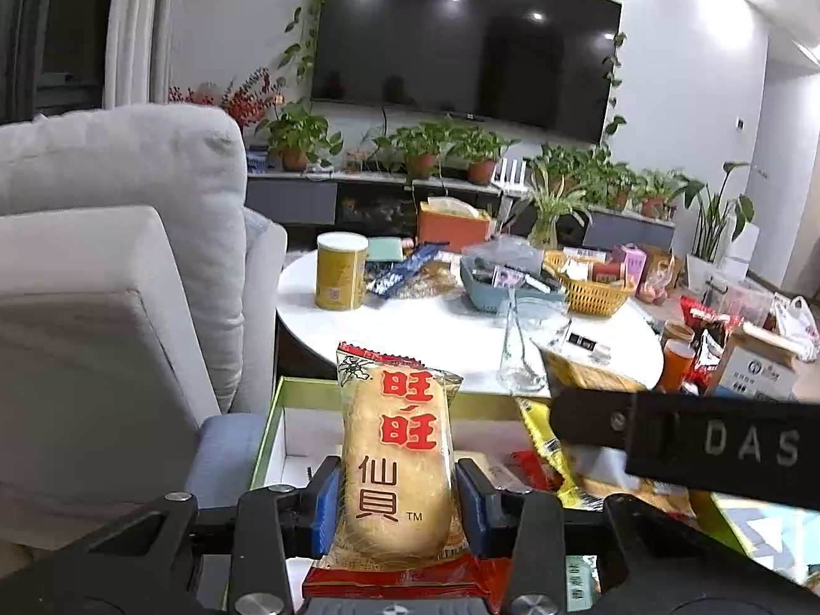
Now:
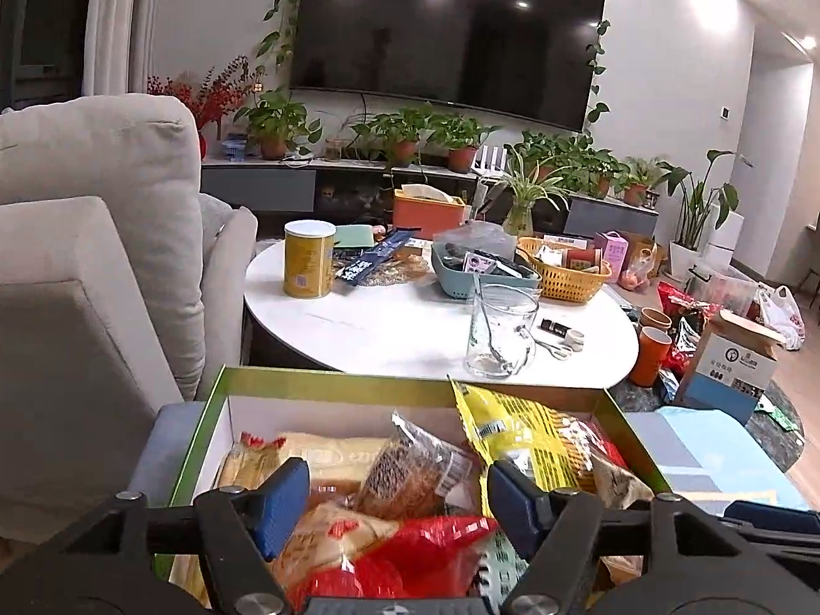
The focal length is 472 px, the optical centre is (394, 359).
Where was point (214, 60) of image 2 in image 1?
[235, 72]
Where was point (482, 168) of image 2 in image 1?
[501, 181]
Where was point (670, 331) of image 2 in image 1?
[692, 344]
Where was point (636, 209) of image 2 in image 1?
[653, 222]
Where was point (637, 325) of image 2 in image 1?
[661, 338]
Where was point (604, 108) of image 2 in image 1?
[621, 121]
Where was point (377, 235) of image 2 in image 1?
[406, 249]
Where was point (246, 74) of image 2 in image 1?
[267, 86]
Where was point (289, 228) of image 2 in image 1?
[322, 241]
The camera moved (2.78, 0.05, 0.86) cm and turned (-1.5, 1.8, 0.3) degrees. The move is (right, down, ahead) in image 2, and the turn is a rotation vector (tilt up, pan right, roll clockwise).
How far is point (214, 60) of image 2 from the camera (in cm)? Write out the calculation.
Same point in image 1: (235, 72)
Lens distortion: too large to triangulate
Depth by eye ≈ 177.9 cm
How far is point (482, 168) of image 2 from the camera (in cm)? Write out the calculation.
Same point in image 1: (501, 181)
Lens distortion: too large to triangulate
Depth by eye ≈ 229.0 cm
